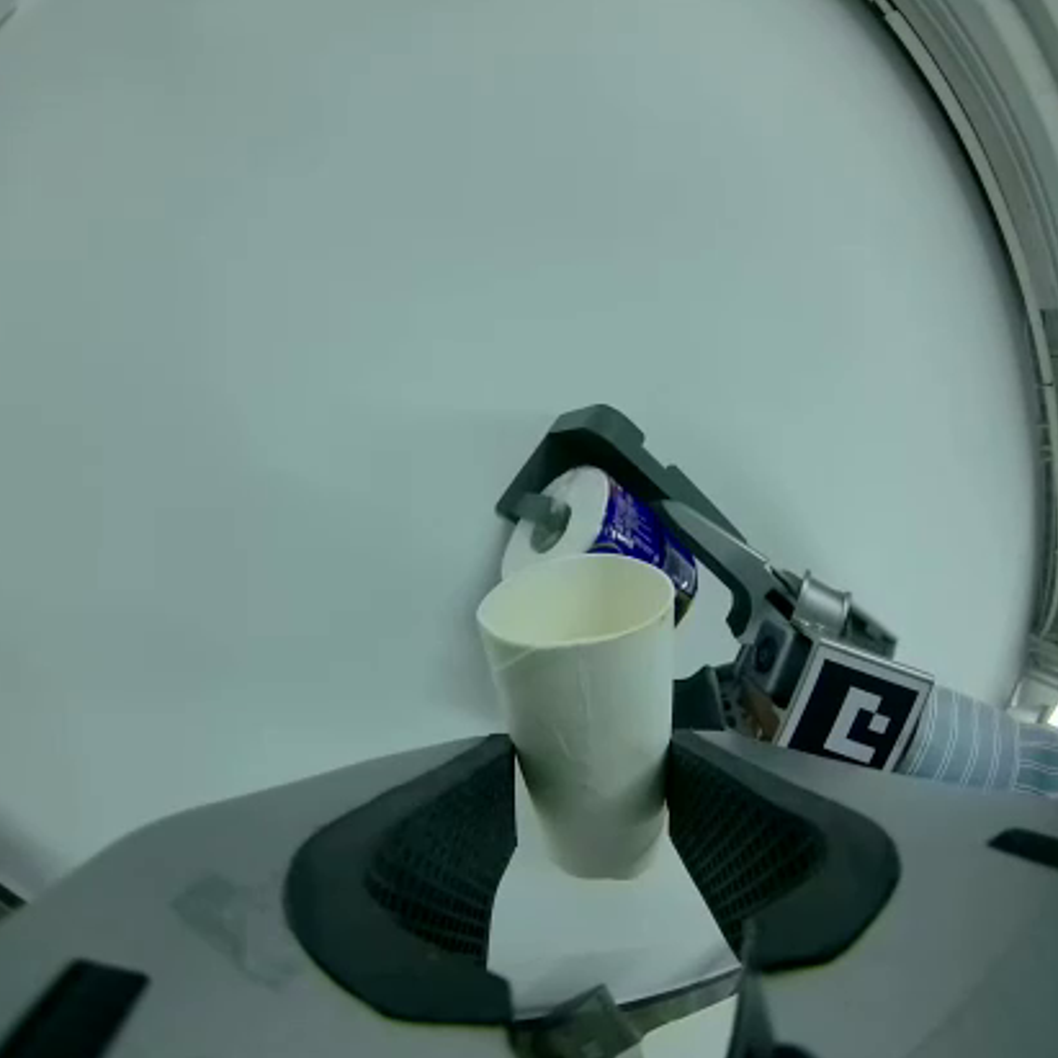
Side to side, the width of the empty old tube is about 0.035 m.
